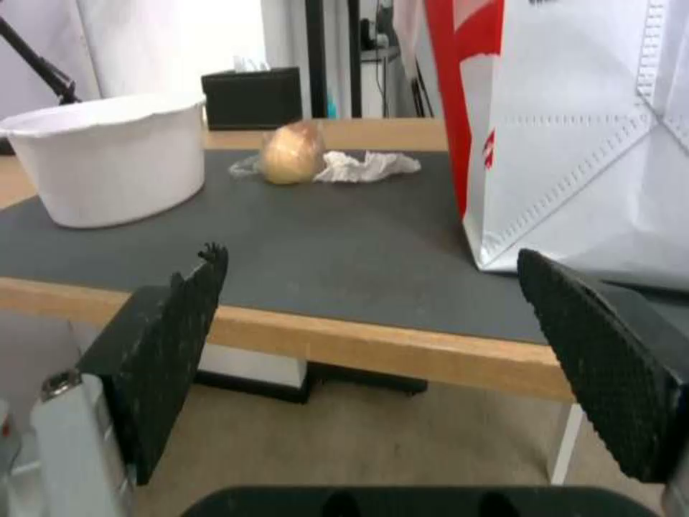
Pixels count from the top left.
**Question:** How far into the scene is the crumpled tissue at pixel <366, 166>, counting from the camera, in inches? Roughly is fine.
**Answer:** 19 in

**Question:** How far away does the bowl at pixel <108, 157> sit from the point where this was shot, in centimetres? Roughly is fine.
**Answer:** 38 cm

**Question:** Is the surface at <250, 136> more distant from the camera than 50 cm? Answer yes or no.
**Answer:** yes

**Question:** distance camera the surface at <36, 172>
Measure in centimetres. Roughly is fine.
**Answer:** 39 cm

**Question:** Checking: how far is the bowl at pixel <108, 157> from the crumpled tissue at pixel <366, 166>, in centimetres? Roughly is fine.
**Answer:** 31 cm

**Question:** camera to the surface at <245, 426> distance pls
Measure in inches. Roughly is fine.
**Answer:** 46 in

